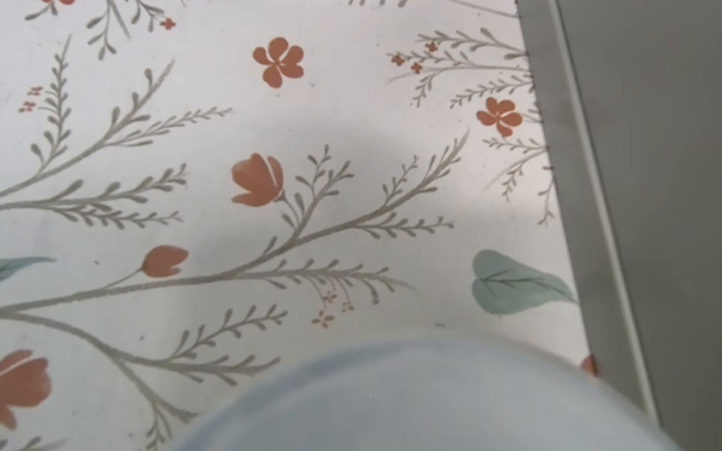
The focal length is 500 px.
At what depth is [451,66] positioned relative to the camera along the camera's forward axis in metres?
0.17

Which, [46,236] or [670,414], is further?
[46,236]

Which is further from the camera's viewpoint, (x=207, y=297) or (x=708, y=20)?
(x=207, y=297)

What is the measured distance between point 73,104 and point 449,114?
11.4 centimetres

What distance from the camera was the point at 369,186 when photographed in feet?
0.51

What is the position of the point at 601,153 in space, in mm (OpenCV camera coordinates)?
(70, -19, 139)

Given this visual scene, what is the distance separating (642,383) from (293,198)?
10.6 centimetres

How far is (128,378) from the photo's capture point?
0.436ft

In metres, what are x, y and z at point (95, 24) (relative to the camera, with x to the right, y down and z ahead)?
(-0.082, -0.059, 0.165)

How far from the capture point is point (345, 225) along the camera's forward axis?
150 mm

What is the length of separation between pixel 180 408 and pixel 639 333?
0.12 m

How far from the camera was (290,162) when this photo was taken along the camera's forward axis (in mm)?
156

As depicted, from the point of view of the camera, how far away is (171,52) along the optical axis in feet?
0.54

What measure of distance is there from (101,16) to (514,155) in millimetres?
139

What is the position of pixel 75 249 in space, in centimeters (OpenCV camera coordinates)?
(-7.5, 0.6, 14.2)

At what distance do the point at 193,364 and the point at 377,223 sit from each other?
0.06 m

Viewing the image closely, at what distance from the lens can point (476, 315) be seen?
144mm

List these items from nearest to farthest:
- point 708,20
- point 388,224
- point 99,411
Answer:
point 708,20 → point 99,411 → point 388,224

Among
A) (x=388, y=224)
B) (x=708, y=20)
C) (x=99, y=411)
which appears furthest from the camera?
(x=388, y=224)

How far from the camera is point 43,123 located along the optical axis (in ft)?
0.50

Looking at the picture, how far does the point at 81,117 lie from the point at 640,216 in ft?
0.52

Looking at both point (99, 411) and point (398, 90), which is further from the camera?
point (398, 90)

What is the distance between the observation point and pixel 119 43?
0.16 m
